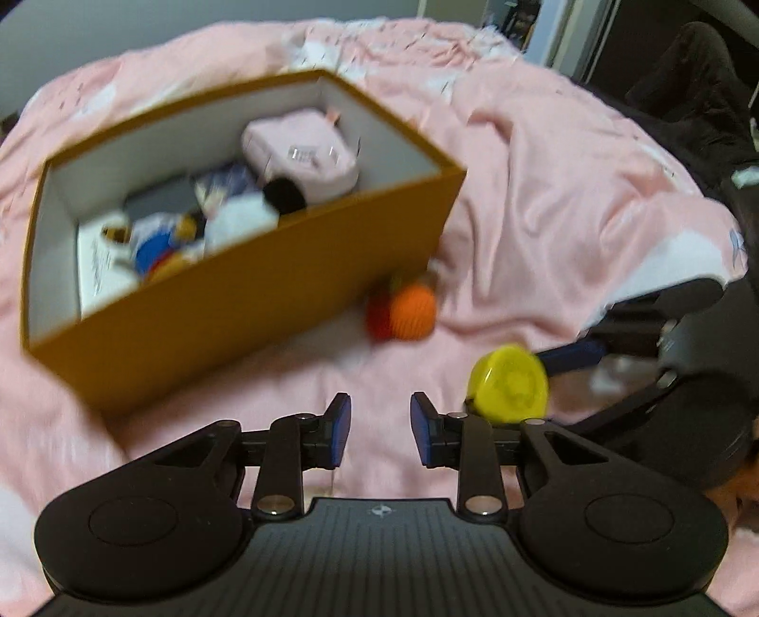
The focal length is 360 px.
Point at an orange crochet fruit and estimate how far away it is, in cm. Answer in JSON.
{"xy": [412, 309], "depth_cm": 26.6}
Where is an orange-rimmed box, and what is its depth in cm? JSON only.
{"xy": [124, 354], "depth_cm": 16.3}
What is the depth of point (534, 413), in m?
0.195
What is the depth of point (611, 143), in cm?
27.6
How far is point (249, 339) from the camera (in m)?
0.233
